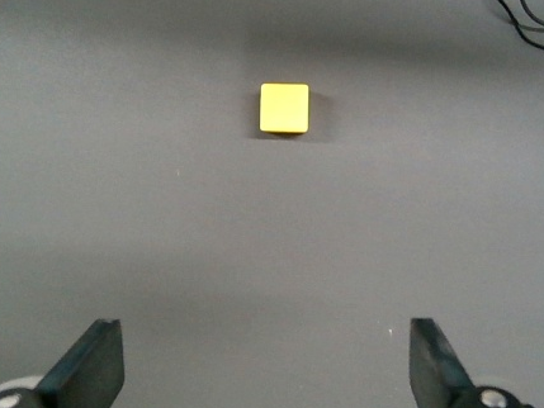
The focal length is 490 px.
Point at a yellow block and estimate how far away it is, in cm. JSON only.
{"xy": [283, 100], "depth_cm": 52.1}
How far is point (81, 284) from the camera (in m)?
0.574
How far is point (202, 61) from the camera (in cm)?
56.4
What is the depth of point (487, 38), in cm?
55.7
